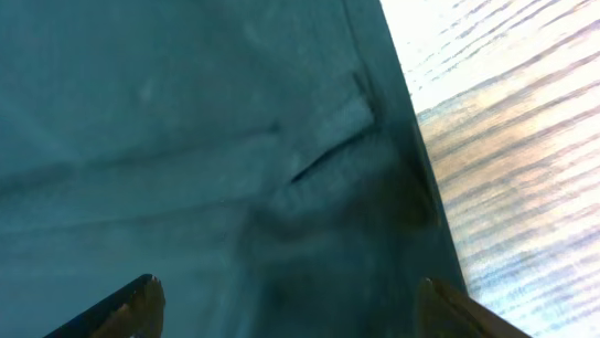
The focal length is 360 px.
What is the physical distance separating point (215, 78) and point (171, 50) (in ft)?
0.09

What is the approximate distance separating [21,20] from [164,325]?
0.585 ft

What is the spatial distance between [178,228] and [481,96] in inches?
5.70

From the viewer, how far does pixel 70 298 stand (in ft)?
0.64

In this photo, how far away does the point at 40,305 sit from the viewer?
0.20 m

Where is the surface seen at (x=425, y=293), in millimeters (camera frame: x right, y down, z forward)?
(32, 31, 91)

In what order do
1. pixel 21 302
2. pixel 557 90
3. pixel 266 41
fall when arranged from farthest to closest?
pixel 21 302
pixel 266 41
pixel 557 90

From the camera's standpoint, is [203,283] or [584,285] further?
[203,283]

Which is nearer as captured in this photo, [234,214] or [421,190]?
[421,190]

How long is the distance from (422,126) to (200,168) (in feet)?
0.33

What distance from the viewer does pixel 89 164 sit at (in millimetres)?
182

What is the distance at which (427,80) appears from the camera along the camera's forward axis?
0.14 metres

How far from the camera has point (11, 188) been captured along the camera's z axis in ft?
0.65

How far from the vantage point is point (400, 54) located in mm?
142

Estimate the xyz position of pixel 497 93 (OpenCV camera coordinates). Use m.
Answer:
(0.074, -0.028, 0.135)

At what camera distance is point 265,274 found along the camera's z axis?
0.17 m

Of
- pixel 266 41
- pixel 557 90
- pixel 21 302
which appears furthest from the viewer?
pixel 21 302

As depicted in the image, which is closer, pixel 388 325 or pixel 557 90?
pixel 557 90

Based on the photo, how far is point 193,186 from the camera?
16.9cm

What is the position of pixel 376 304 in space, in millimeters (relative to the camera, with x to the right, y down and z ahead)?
(33, 58, 155)

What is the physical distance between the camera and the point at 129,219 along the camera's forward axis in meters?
0.18

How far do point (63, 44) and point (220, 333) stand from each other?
0.17m

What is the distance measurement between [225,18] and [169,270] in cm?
12.4
